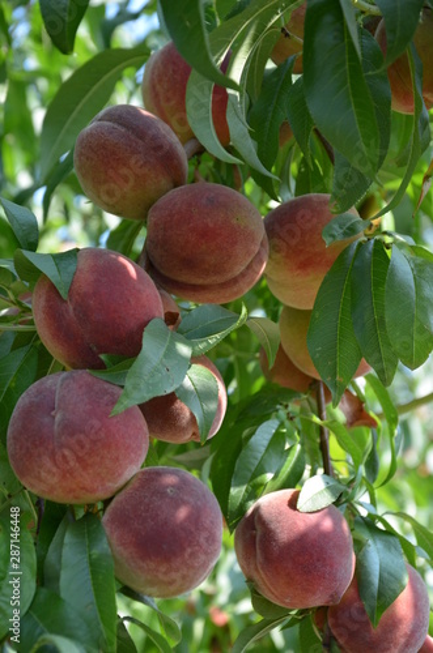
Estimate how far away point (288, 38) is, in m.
1.096
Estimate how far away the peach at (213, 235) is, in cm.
98.7
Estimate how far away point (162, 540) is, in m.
0.884
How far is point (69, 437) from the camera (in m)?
0.875
